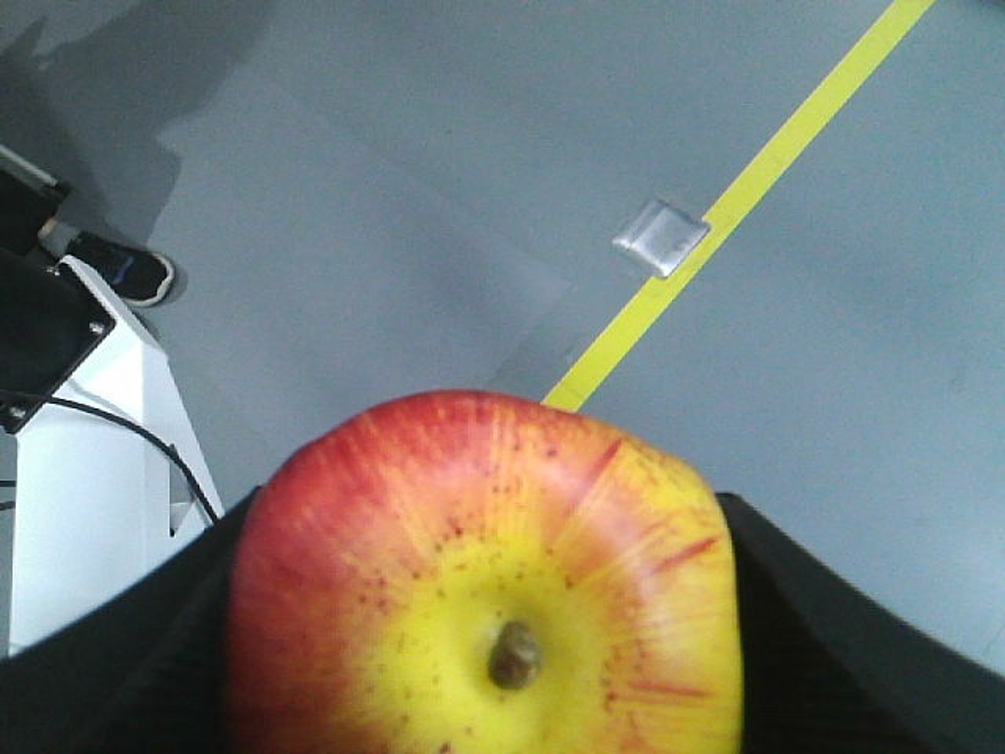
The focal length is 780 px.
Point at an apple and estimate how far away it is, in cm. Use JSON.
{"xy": [476, 572], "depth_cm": 9.2}
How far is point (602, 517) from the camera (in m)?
0.095
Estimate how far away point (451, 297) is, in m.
1.340
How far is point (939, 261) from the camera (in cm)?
111.3
